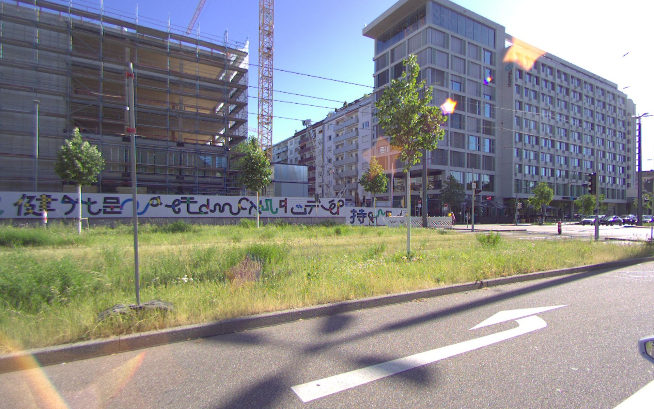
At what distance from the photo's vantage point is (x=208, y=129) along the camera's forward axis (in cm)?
4653

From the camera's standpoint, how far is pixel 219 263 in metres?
8.05

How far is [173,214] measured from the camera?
31.2m

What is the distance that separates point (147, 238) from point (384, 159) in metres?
52.1

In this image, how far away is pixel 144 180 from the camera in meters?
37.3

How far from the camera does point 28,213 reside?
26968mm

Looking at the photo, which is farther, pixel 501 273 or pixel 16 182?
pixel 16 182

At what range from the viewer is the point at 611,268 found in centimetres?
840

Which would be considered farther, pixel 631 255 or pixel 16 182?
pixel 16 182

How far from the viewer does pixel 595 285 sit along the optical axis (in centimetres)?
649

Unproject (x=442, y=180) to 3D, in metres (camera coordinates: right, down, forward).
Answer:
(17.16, -3.87, 50.69)

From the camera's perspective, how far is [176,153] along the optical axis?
39.0 m

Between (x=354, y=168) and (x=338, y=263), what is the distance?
69510 millimetres

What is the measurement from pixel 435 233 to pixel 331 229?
5.83 metres

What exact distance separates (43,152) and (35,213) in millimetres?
9122

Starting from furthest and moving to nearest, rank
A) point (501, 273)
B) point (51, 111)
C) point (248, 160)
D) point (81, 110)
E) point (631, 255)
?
point (81, 110)
point (51, 111)
point (248, 160)
point (631, 255)
point (501, 273)

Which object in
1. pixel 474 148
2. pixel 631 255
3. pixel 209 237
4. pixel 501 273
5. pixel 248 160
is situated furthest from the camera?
pixel 474 148

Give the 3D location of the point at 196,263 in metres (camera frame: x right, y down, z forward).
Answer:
(-2.99, 1.23, 7.54)

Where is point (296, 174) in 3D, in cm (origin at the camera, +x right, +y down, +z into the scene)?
(-544, -517, 5550)

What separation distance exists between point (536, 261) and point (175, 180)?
38492 mm

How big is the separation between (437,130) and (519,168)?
63.2 m

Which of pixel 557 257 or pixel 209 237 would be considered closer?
pixel 557 257

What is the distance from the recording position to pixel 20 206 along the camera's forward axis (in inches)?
1053
